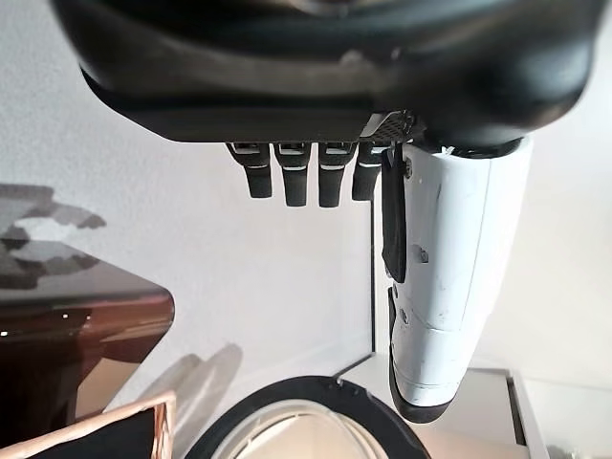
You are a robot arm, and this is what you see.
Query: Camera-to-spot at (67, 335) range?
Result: 26.1 centimeters
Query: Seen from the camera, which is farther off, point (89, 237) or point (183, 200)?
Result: point (183, 200)
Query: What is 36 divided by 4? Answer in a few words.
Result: It is nine.
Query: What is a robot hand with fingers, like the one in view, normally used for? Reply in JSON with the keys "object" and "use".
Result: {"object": "robot hand", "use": "gripping and moving things"}
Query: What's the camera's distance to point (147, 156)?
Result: 65.8 centimeters
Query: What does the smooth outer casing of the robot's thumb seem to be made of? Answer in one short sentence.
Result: It seems to be made of hard plastic.
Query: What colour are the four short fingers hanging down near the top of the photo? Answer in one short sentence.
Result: The four fingers are black.
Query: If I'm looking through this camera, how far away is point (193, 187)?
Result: 75.0 centimeters
